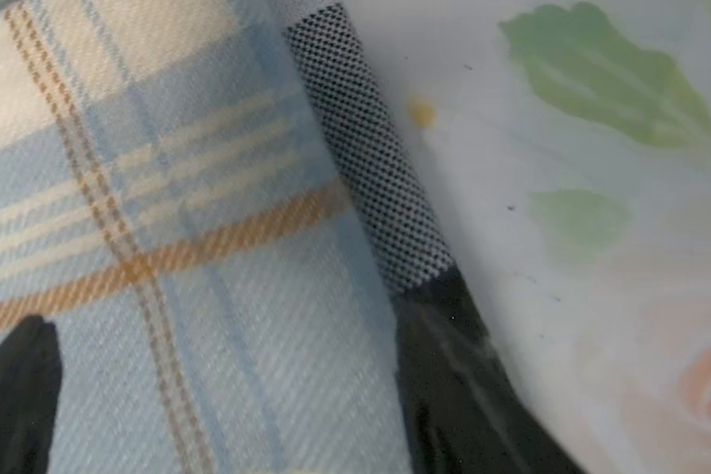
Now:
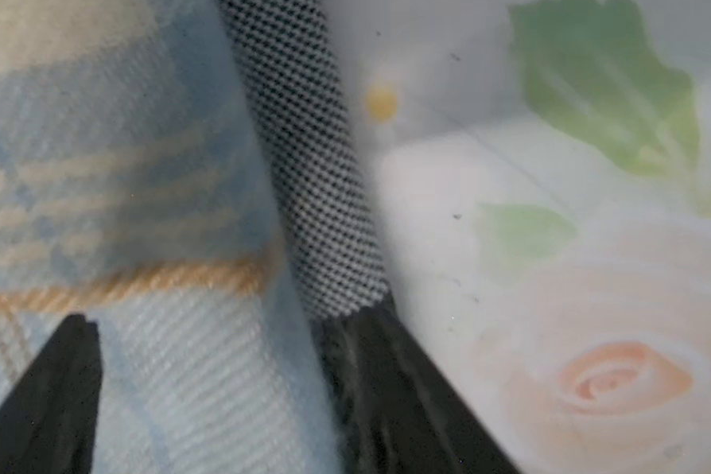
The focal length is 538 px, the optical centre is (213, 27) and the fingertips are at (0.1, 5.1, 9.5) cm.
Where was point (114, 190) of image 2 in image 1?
[218, 146]
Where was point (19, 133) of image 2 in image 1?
[162, 112]
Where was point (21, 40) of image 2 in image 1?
[164, 47]
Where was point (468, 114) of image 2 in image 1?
[492, 112]
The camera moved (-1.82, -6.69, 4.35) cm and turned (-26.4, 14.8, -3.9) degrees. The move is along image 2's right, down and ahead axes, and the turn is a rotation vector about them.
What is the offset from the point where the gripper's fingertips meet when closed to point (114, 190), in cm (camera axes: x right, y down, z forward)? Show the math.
Match in image 1: (218, 146)
Lens distortion: small
Without the rotation = (218, 146) rotated by (26.4, -14.8, 3.9) degrees = (74, -113)
Shift in y = -113 − 190 = -303 px
Pixels from centre = -113 − 27 = -140 px
Depth = (focal length × move down − pixels from centre × move ahead) ÷ shift = (538 × (-6.69) − (-140) × 4.35) ÷ (-303) = (-3599.22 − (-609)) ÷ (-303) = -2990.22 ÷ (-303) = 9.9 cm
Right of the camera ≈ -1.8 cm
Down from the camera ≈ 2.8 cm
Offset = (right, down, depth) − fingertips = (-1.8, 2.8, 9.9) − (0.1, 5.1, 9.5) = (-1.9, -2.3, 0.4) cm
Is that point where the fingertips would close? no
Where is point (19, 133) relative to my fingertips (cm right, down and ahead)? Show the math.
Match in image 1: (162, 112)
Lens distortion: small
Without the rotation = (162, 112) rotated by (26.4, -14.8, 3.9) degrees = (10, -155)
Shift in y = -155 − 133 = -288 px
Pixels from centre = -155 − 27 = -182 px
Depth = (focal length × move down − pixels from centre × move ahead) ÷ shift = (538 × (-6.69) − (-182) × 4.35) ÷ (-288) = (-3599.22 − (-791.7)) ÷ (-288) = -2807.52 ÷ (-288) = 9.7 cm
Right of the camera = (x − centre x) × depth ÷ focal length = (19 − 213) × 9.7 ÷ 538 = -3.5 cm
Down from the camera = (y − centre y) × depth ÷ focal length = (133 − 27) × 9.7 ÷ 538 = 1.9 cm
Offset = (right, down, depth) − fingertips = (-3.5, 1.9, 9.7) − (0.1, 5.1, 9.5) = (-3.6, -3.2, 0.2) cm
Is that point where the fingertips would close? no
